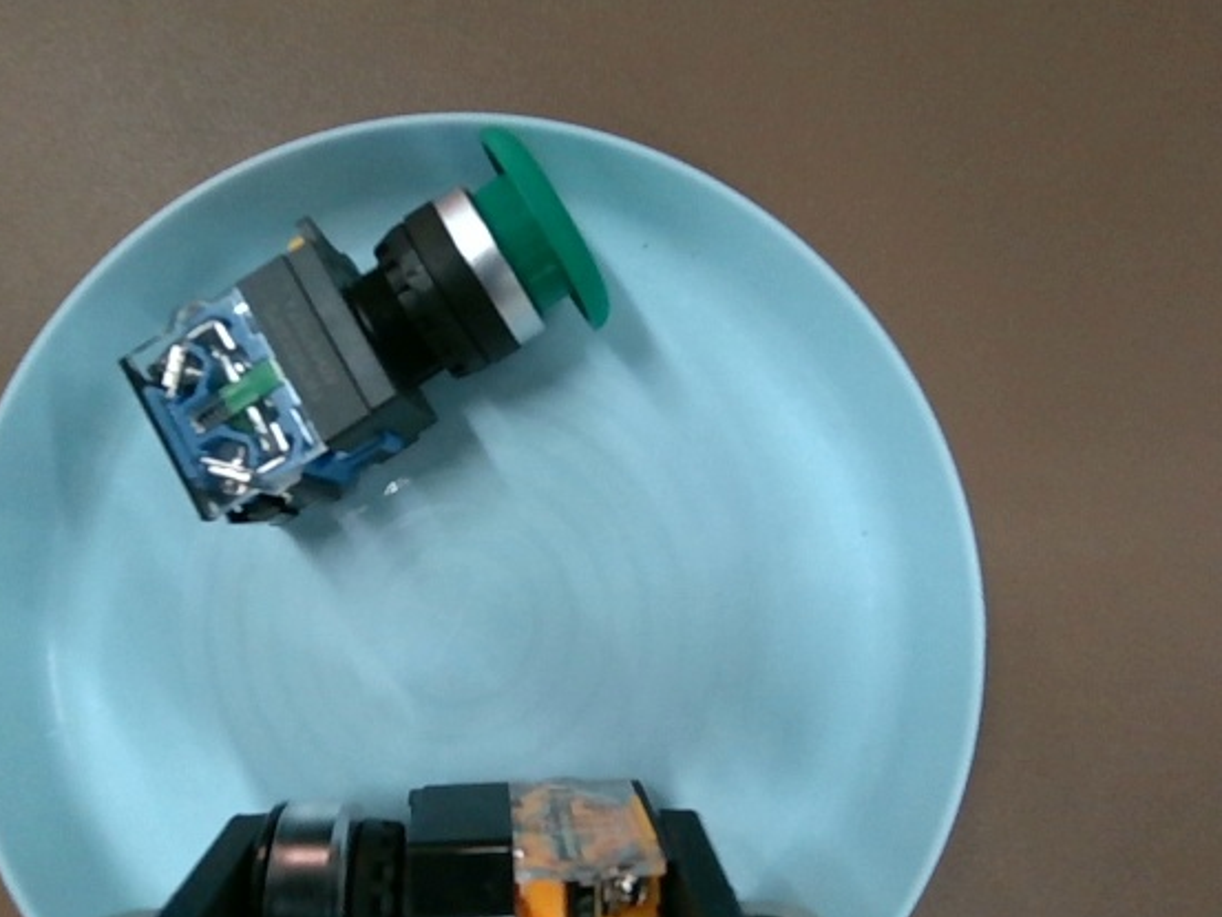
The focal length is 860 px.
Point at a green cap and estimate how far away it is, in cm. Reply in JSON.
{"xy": [522, 208], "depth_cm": 14.5}
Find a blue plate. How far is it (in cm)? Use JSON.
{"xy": [670, 555], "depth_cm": 16.2}
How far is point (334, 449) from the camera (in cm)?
14.6
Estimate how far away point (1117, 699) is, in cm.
15.8
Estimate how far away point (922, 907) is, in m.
0.160
